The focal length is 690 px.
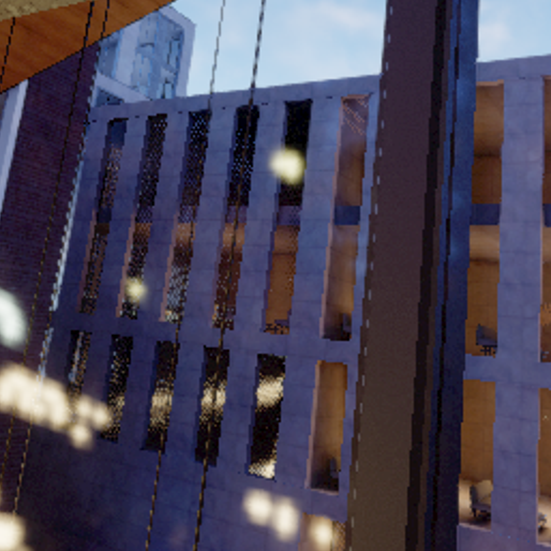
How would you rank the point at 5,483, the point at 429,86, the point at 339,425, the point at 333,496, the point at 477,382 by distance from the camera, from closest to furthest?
the point at 429,86 → the point at 5,483 → the point at 333,496 → the point at 339,425 → the point at 477,382

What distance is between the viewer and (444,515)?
43.6 inches

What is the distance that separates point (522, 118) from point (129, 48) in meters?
27.1

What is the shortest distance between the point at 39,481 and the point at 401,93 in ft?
86.4

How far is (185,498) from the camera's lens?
2183 cm

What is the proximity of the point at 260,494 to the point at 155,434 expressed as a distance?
7283 millimetres

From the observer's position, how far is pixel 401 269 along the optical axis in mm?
1069

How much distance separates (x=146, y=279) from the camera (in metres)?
23.9

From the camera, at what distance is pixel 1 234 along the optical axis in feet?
55.5

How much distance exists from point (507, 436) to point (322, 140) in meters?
9.73

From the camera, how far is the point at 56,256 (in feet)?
60.5

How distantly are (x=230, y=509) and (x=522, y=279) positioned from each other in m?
10.5

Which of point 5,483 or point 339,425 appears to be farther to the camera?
point 339,425

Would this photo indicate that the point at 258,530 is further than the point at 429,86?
Yes

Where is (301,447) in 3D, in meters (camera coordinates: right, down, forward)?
(0.72, 4.59, 20.11)

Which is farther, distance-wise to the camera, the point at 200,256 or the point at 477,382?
the point at 477,382

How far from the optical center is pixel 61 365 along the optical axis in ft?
83.3

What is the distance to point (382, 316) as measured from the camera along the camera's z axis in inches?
42.4

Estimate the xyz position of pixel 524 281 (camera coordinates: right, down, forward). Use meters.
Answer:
(6.26, 0.04, 17.48)

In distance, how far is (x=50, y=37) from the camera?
5.85 metres

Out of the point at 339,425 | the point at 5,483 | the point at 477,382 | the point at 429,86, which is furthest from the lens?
the point at 477,382

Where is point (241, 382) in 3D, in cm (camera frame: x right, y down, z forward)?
(-103, 304, 2140)

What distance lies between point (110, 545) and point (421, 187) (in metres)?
24.1
